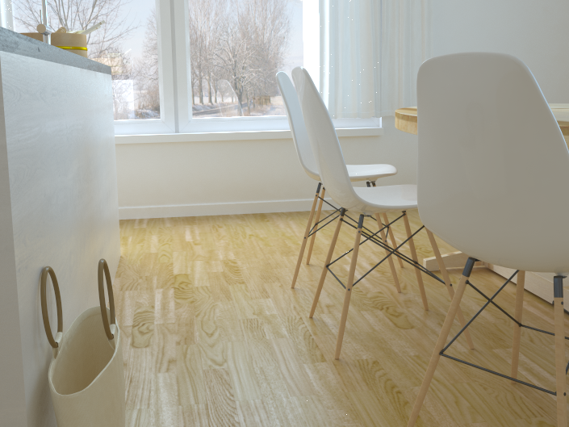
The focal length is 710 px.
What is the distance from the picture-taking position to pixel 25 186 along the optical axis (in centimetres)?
131

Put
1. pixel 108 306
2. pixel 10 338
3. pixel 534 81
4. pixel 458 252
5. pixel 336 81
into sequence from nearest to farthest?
pixel 10 338 → pixel 534 81 → pixel 108 306 → pixel 458 252 → pixel 336 81

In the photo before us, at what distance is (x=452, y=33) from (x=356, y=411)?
137 inches

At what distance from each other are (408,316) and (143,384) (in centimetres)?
104

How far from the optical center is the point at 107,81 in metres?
3.23

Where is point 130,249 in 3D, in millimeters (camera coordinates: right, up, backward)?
(-817, -188, -3775)

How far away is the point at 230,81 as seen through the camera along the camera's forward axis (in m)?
4.68

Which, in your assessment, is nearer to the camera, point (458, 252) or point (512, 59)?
point (512, 59)

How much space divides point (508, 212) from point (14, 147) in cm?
96

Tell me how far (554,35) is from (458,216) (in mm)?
3810

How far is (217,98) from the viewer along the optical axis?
4.68m

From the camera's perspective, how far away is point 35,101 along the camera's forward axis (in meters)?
1.43

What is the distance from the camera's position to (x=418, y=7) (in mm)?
4633

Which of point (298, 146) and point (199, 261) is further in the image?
point (199, 261)

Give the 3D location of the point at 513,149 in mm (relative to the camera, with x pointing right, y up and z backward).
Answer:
(448, 125, -1405)

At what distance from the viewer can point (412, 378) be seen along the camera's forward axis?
2.09 metres

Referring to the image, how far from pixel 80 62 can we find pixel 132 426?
1.12 meters

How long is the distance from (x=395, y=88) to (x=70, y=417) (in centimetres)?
377

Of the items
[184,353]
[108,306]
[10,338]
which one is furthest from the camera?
[108,306]

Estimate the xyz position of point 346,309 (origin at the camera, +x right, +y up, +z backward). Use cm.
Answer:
(19, -30, -224)

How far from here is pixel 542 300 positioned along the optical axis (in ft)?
9.15

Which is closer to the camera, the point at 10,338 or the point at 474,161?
the point at 10,338

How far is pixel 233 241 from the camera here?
3.91 m
